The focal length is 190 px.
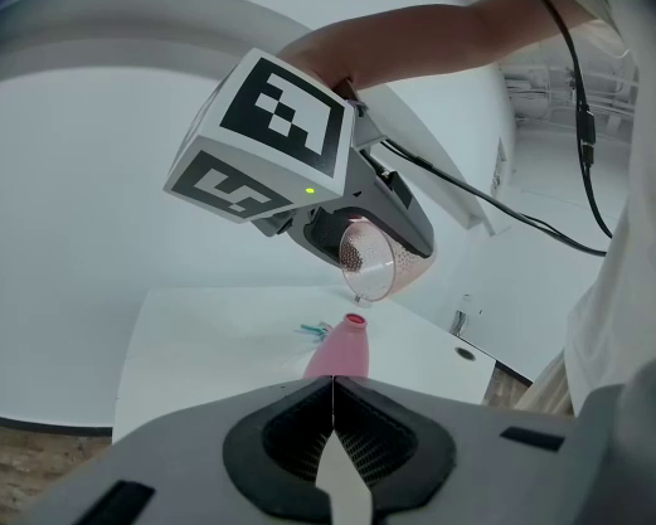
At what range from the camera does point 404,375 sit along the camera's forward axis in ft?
1.049

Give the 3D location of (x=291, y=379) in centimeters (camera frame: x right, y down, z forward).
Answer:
(-5.9, 18.3, 26.3)

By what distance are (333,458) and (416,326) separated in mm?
498

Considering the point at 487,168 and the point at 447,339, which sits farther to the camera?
the point at 487,168

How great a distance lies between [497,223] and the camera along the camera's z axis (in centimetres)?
171.6

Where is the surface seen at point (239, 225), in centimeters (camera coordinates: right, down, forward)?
(-26.1, -11.2, 54.0)

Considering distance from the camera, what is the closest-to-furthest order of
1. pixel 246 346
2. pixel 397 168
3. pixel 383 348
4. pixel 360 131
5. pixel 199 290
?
pixel 360 131, pixel 246 346, pixel 383 348, pixel 199 290, pixel 397 168

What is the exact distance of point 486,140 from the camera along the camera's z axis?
1043mm

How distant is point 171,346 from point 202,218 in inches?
13.94

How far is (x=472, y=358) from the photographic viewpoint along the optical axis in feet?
1.398

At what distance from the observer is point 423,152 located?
847mm

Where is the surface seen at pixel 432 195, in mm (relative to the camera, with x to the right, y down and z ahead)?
(633, -421, 1062)

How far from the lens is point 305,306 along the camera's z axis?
20.72 inches

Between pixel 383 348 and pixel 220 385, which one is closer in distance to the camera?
pixel 220 385

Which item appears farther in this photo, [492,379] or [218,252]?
[492,379]

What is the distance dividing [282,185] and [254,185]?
1.2 centimetres

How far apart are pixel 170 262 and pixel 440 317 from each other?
2161mm

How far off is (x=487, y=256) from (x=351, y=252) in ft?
8.094

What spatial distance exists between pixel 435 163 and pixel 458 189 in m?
0.372

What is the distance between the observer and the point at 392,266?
0.153 metres

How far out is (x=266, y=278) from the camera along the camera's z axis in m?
0.628

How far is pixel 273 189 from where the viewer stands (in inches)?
2.95

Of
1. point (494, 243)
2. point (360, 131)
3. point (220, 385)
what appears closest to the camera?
point (360, 131)
